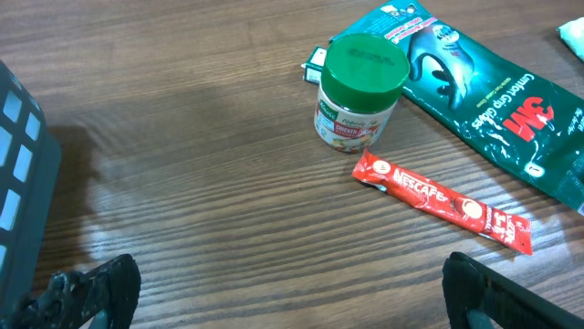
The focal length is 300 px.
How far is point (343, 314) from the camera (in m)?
0.22
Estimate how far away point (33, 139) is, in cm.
22.4
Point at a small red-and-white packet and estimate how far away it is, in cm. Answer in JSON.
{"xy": [424, 195], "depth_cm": 25.2}
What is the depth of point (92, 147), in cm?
27.8
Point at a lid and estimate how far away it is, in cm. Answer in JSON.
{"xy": [366, 69], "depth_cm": 22.3}
